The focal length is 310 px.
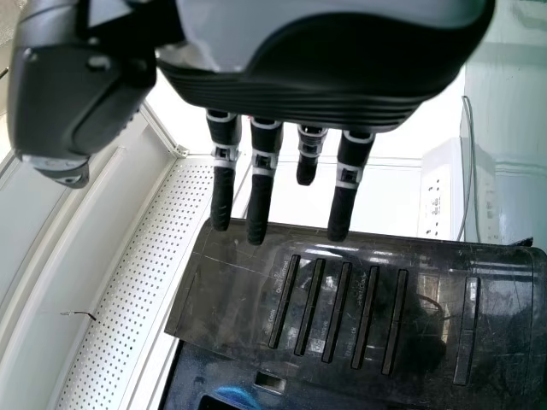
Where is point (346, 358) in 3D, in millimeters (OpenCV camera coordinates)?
(35, 99, 159)

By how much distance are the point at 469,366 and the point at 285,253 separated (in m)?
0.138

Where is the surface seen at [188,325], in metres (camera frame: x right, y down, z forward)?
(-0.070, 0.102, 0.206)

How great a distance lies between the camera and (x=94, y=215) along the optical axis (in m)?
0.831

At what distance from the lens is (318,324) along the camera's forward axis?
177 millimetres

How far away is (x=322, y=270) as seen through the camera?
19.6 centimetres

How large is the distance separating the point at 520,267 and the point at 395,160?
71.9 centimetres

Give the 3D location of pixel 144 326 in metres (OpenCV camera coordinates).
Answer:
(-0.385, 0.388, 0.745)

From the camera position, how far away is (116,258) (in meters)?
0.914

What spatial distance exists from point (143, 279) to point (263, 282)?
2.594ft

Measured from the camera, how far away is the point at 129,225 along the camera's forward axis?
96.9 centimetres

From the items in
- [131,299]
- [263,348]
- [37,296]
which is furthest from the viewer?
[131,299]

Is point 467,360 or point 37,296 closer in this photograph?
point 467,360

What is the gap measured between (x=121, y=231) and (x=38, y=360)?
0.499m

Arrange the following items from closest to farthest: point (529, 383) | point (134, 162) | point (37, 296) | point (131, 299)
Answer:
1. point (529, 383)
2. point (37, 296)
3. point (131, 299)
4. point (134, 162)

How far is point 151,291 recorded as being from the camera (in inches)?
32.01

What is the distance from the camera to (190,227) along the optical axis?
92.1cm

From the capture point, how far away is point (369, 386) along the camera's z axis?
0.478 feet

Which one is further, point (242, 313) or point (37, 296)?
point (37, 296)

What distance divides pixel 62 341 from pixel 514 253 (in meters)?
1.051

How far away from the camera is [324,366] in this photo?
161 millimetres

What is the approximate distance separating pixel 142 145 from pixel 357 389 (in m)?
1.050

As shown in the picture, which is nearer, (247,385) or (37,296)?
(247,385)
